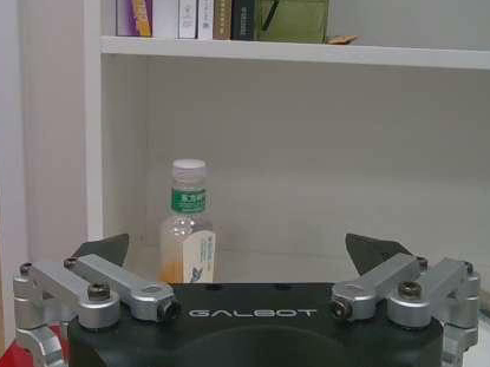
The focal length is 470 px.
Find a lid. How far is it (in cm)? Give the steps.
Position in the image: (187, 170)
Endpoints: (172, 170), (206, 170)
Size in pixels = 206 − 172 = 34 px
Real size ≈ 3.8 cm
Distance from the camera = focal length × real size ÷ size in pixels = 470 × 3.8 ÷ 34 = 52.5 cm
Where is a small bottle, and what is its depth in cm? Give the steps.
Position in the image: (187, 236)
Endpoints: (164, 220), (209, 221)
Size in pixels = √((209 − 164)² + (221 − 220)²) = 45 px
Real size ≈ 5.3 cm
Distance from the camera = focal length × real size ÷ size in pixels = 470 × 5.3 ÷ 45 = 55.4 cm
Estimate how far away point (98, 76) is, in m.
0.50
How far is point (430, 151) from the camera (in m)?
0.73
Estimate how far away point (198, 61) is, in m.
0.73
